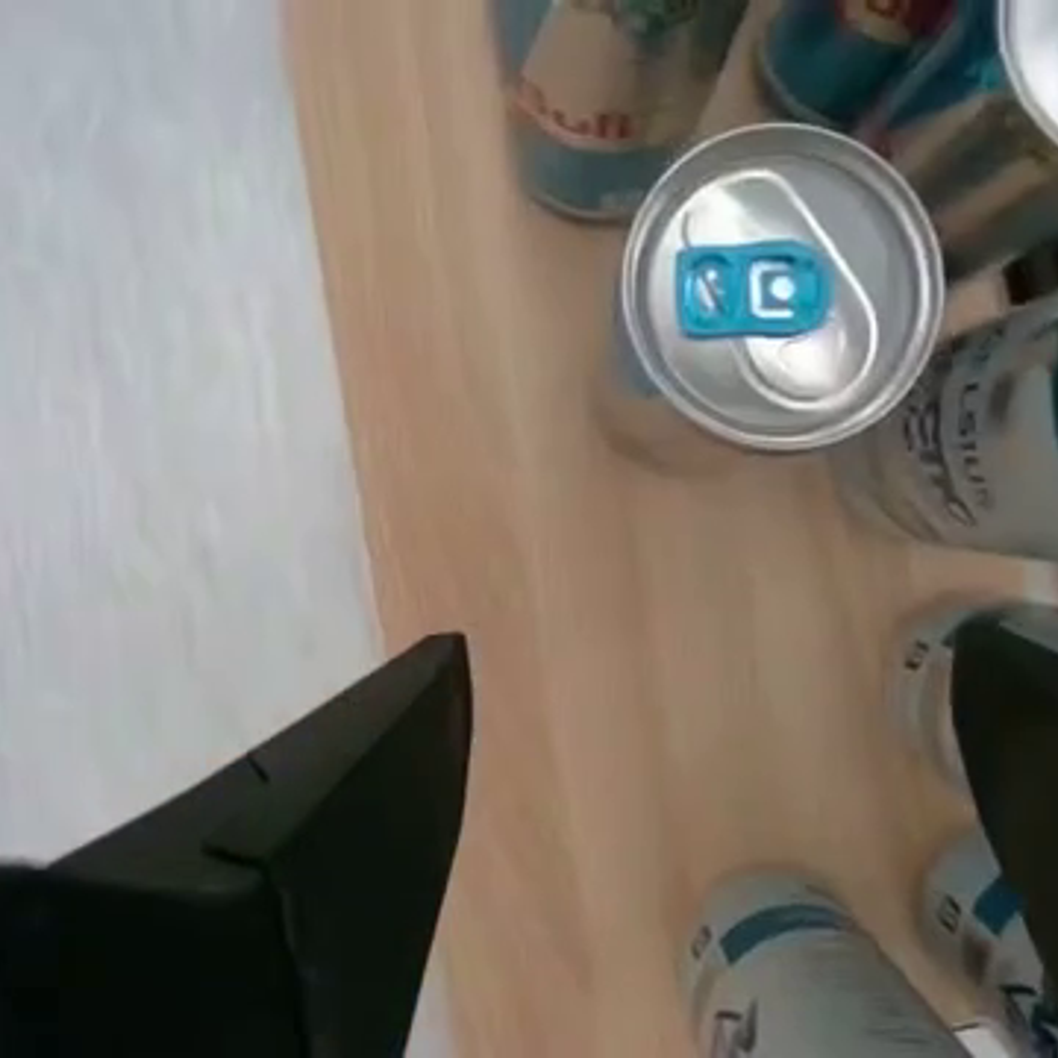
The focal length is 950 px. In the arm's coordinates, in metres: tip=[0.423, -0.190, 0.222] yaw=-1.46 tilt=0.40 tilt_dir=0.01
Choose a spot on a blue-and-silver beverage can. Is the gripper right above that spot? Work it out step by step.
Blue-and-silver beverage can: at (612, 60)
Going straight down, the gripper lands at: (630, 614)
Gap right in the image: about -0.009 m
Gap up in the image: about 0.111 m
Image right, in the arm's axes = (cos(yaw), sin(yaw)) = (cos(-1.46), sin(-1.46)) = (0.111, -0.994)
Image up, in the arm's axes = (-sin(yaw), cos(yaw)) = (0.994, 0.111)
Move = gap right * image right + gap up * image up = -0.009 * (0.111, -0.994) + 0.111 * (0.994, 0.111) = (0.109, 0.021) m
New position = tip + move = (0.423, -0.190) + (0.109, 0.021) = (0.532, -0.169) m
Distance to move = sqrt(0.109^2 + 0.021^2) = 0.111 m
Lined up (within 0.02 m)? 0.111 >= 0.02, so no
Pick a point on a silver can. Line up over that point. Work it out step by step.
Silver can: at (783, 265)
Going straight down, the gripper lands at: (630, 614)
Gap right in the image: about 0.017 m
Gap up in the image: about 0.063 m
Image right, in the arm's axes = (cos(yaw), sin(yaw)) = (cos(-1.46), sin(-1.46)) = (0.111, -0.994)
Image up, in the arm's axes = (-sin(yaw), cos(yaw)) = (0.994, 0.111)
Move = gap right * image right + gap up * image up = 0.017 * (0.111, -0.994) + 0.063 * (0.994, 0.111) = (0.065, -0.010) m
New position = tip + move = (0.423, -0.190) + (0.065, -0.010) = (0.488, -0.200) m
Distance to move = sqrt(0.065^2 + (-0.010)^2) = 0.066 m
Lined up before moving (within 0.02 m)? 0.066 >= 0.02, so no
